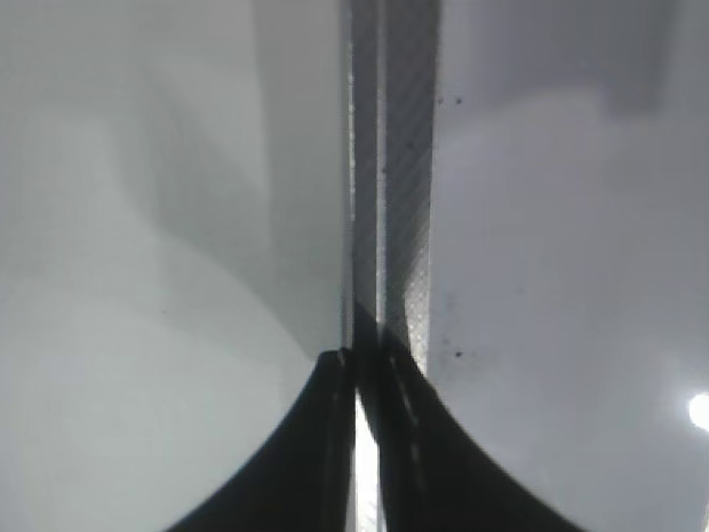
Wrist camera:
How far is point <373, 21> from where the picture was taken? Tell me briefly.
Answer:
11.6 centimetres from the camera.
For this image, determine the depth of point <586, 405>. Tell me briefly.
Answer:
Maybe 15.9 centimetres.
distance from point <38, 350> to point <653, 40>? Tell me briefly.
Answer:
approx 16.0 centimetres
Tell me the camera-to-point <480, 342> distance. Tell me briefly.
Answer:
14.7 centimetres or so.
